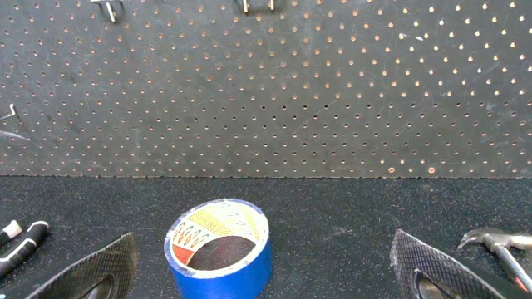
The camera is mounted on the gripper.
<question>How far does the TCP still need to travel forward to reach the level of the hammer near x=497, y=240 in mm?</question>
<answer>roughly 121 mm</answer>
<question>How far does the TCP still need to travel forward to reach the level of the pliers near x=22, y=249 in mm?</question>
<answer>roughly 131 mm</answer>
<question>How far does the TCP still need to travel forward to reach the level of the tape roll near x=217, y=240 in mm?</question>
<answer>roughly 142 mm</answer>
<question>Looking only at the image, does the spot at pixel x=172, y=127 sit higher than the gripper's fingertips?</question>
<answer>yes</answer>
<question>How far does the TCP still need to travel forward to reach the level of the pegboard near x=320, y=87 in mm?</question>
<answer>roughly 245 mm</answer>
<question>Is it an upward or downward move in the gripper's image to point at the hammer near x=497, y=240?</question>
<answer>down</answer>
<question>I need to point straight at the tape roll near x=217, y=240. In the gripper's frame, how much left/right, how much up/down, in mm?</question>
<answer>54 mm left / 152 mm down</answer>
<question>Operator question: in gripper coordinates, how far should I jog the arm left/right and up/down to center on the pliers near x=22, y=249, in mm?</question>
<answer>266 mm left / 160 mm down</answer>
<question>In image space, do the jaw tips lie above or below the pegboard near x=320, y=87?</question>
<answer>below</answer>
